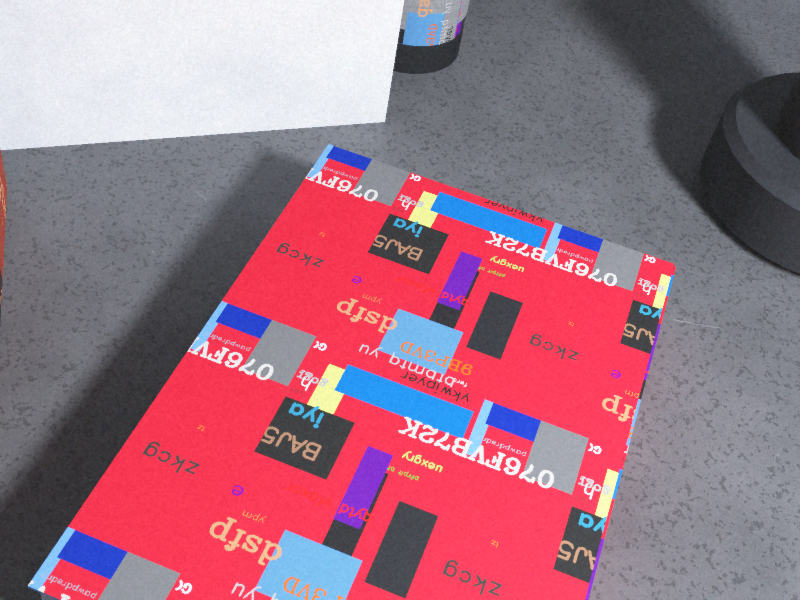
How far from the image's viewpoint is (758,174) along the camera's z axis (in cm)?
41.6

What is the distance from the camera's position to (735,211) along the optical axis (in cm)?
43.0

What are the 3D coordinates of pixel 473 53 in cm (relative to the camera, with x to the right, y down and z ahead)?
(3.4, -11.5, 50.2)

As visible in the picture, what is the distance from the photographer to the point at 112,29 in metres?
0.389

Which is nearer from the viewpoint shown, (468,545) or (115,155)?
(468,545)

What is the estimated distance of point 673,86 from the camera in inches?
19.91

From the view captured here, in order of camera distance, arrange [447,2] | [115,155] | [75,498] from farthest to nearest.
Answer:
[447,2] → [115,155] → [75,498]

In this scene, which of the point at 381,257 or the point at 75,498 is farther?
the point at 381,257

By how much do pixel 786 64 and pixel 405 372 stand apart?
309mm

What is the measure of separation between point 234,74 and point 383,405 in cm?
16.5

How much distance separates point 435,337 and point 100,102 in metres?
0.168

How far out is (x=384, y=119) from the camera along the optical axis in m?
0.457

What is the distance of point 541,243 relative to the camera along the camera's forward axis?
37.8 cm

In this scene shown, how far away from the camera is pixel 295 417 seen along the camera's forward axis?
0.314m

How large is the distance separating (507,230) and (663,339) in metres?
0.072

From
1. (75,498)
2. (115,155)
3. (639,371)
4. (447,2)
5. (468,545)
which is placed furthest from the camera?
(447,2)

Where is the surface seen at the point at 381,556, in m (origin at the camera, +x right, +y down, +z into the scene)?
(-0.005, 0.068, 0.287)

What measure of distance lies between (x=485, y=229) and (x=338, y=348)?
7.8 cm

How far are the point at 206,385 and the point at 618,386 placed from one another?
0.127 m

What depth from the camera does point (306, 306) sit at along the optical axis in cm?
34.3

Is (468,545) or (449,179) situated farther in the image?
(449,179)

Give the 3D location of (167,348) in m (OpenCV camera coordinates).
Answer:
(-0.078, 0.016, 0.361)

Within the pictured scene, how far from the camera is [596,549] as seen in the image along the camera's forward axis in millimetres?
298
